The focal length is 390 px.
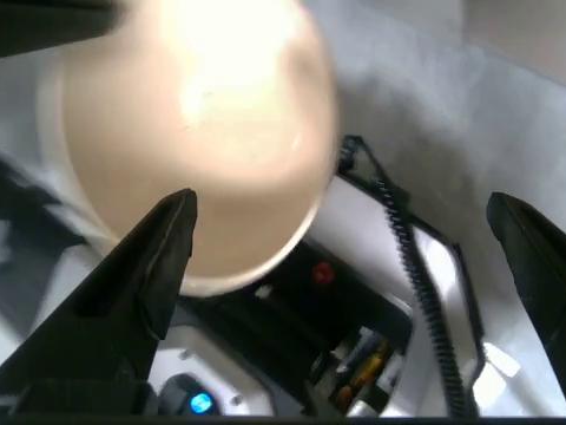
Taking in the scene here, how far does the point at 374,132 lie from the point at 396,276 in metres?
0.289

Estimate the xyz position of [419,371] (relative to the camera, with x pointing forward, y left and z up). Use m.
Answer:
(0.459, -0.168, -0.195)

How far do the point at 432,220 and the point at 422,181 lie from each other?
0.069 meters

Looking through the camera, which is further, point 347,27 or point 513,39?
point 347,27

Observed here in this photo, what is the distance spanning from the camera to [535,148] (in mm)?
546

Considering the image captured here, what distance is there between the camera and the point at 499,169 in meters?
0.579

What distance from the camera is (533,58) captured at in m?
0.465

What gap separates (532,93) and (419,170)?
0.203 meters

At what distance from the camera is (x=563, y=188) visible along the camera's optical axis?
535 mm

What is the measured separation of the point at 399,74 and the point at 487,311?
0.428m

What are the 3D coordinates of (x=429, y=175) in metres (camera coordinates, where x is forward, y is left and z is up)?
(0.642, -0.254, 0.063)

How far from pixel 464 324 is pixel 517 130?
311 millimetres

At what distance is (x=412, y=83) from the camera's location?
2.073 ft

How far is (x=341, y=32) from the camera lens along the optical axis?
682 mm

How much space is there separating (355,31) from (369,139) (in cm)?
19.1

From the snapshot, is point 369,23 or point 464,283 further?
point 369,23

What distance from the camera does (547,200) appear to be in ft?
1.798

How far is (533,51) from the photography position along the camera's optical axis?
0.464m

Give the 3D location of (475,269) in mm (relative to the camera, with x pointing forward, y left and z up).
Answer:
(621, -326, -97)

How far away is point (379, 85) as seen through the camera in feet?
2.175

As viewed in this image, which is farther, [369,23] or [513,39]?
[369,23]
